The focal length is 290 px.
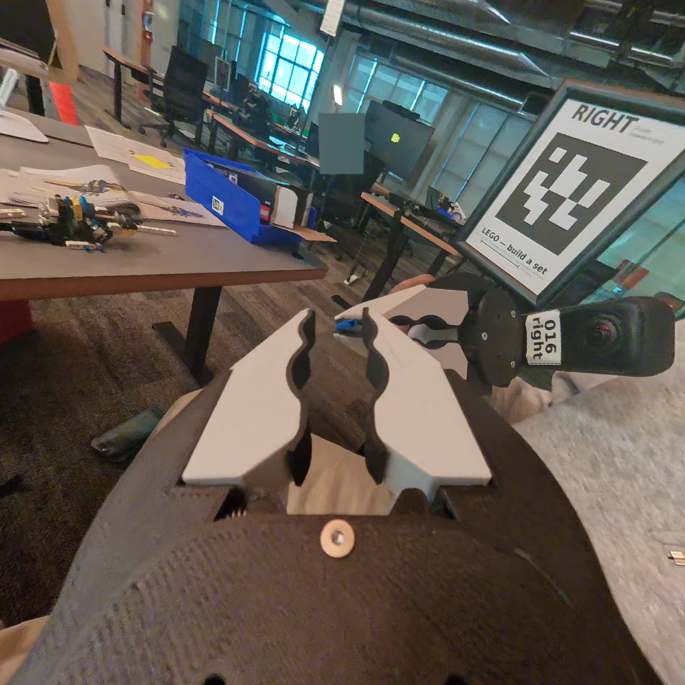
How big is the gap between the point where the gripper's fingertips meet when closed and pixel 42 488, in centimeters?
103.5

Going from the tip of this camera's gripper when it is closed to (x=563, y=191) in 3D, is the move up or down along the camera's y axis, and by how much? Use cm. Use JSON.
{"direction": "up", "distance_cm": 24.1}

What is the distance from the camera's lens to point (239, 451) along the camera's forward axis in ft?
0.227

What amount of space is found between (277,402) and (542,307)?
1.884 ft

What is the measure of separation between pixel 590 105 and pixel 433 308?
55.6cm

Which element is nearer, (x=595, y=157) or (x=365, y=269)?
(x=595, y=157)

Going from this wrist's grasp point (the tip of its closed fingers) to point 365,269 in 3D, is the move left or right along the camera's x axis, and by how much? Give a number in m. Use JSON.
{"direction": "right", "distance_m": 0.238}

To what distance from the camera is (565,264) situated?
48.2 centimetres

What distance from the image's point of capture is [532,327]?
22.4cm

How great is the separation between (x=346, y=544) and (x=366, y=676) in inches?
0.64

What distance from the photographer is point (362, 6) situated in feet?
15.977

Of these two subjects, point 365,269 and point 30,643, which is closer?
point 30,643

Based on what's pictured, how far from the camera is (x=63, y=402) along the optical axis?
902mm

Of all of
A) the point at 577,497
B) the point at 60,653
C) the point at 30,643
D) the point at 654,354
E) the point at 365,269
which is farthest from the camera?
the point at 365,269

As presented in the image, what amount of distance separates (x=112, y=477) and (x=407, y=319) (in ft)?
3.336

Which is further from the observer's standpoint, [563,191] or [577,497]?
[563,191]

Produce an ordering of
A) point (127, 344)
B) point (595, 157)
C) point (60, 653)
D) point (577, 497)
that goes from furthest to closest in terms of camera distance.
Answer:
point (127, 344) > point (595, 157) > point (577, 497) > point (60, 653)

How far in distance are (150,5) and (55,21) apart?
263.91 inches

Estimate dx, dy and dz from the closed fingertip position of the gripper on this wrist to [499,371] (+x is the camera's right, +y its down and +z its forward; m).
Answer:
(0.119, 0.036, 0.065)

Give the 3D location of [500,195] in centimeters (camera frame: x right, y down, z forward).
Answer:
(31.2, -29.0, 56.9)

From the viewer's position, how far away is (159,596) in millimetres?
43

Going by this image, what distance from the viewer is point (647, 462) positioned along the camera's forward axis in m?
0.219

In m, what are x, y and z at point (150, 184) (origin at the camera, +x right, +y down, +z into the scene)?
(-0.473, -0.389, 0.706)

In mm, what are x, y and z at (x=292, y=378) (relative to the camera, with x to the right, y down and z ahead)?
(-16, 12, 93)

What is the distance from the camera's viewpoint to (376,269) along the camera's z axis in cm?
324.1

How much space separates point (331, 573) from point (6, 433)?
3.930 ft

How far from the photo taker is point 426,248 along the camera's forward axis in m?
4.977
